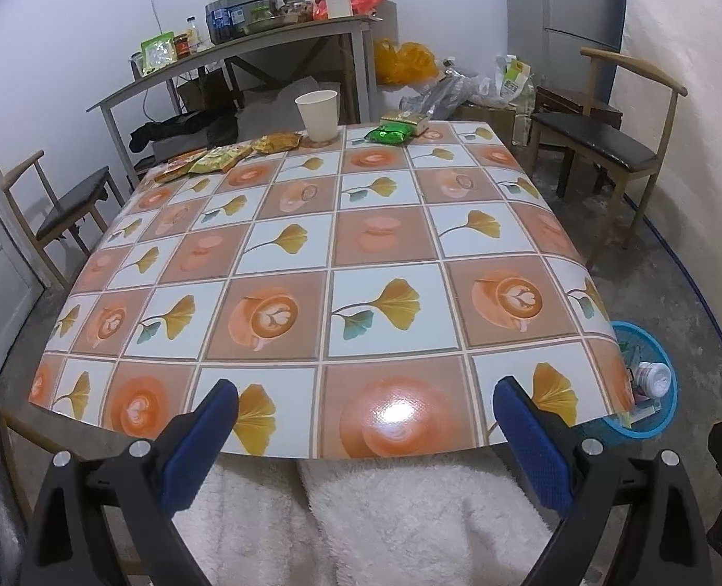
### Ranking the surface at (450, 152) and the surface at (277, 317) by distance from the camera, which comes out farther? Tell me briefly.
Farther: the surface at (450, 152)

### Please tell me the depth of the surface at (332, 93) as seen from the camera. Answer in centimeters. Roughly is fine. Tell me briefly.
49 centimeters or so.

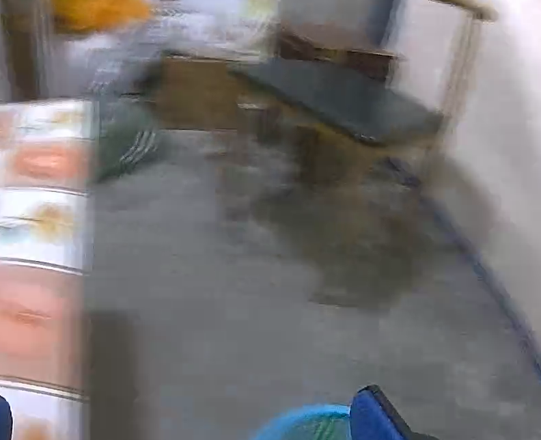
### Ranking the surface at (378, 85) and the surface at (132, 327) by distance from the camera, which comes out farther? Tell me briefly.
Farther: the surface at (378, 85)

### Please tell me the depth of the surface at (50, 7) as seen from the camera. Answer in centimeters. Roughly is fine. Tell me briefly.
140 centimeters or so.

